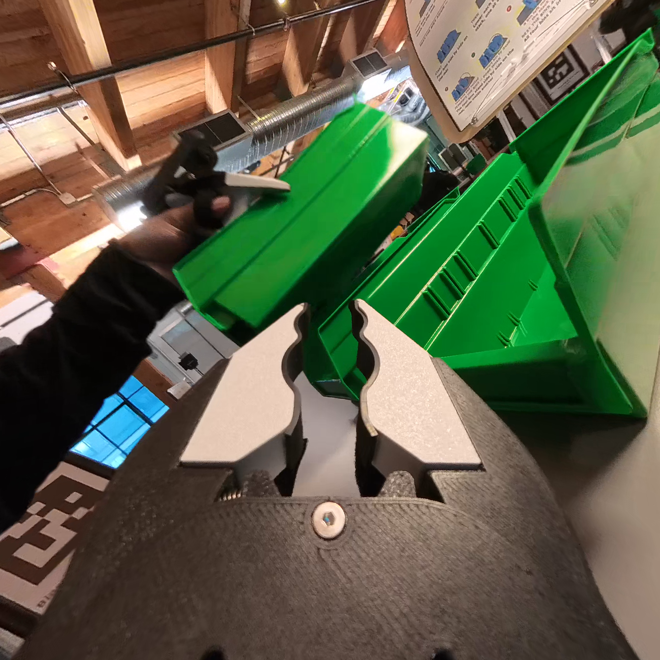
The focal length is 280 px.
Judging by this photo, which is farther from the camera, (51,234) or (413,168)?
(51,234)

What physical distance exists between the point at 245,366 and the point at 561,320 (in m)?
0.210

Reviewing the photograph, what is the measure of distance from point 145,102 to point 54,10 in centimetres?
106.8

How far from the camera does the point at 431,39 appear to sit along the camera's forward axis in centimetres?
54.1

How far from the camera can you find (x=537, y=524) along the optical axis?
54mm

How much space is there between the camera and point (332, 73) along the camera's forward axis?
4.415m

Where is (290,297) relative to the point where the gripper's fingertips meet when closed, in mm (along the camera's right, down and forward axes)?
(-31, -12, 75)

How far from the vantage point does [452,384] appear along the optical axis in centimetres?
8.6

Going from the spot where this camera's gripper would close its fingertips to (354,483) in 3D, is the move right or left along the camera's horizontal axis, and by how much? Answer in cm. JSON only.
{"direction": "right", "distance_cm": 2.1}

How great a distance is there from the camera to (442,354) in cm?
18.2

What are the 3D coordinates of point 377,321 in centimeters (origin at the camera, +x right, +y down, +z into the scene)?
(2.0, -0.4, 11.6)

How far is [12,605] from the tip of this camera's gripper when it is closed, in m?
0.674

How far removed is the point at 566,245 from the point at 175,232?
318 mm

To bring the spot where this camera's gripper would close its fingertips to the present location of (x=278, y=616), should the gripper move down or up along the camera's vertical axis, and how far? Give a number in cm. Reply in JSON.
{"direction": "down", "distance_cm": 5.6}

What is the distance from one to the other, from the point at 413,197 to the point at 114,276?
0.333m

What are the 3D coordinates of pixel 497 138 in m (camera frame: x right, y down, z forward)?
(3.007, -3.444, 4.968)

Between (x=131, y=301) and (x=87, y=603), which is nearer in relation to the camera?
(x=87, y=603)

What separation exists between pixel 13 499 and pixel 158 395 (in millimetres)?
2771

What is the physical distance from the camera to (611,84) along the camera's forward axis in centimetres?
14.5

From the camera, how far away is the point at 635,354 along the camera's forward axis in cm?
10.9

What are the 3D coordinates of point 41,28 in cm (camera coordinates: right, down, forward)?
(-189.5, -197.6, 181.6)

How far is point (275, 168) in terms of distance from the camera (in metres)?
4.990

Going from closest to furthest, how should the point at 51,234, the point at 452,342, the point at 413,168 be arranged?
the point at 452,342
the point at 413,168
the point at 51,234

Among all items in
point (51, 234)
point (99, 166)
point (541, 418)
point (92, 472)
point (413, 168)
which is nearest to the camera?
point (541, 418)

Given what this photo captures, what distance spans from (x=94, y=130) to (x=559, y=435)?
3.840 meters

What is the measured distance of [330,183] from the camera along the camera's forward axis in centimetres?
26.7

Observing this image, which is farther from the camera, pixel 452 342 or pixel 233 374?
pixel 452 342
